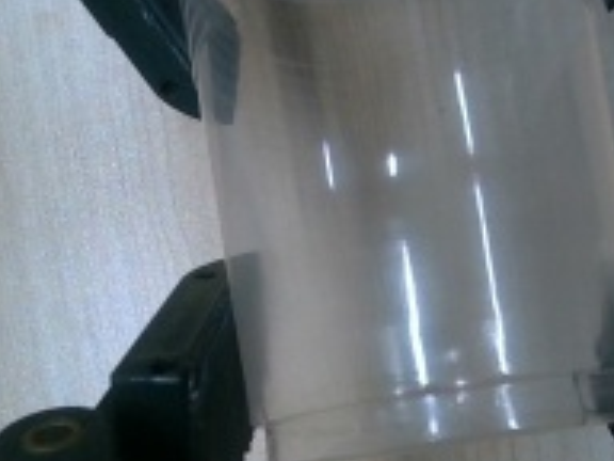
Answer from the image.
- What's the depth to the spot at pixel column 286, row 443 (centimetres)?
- about 7.8 centimetres
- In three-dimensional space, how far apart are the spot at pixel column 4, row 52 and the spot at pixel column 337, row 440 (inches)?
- about 5.6 inches
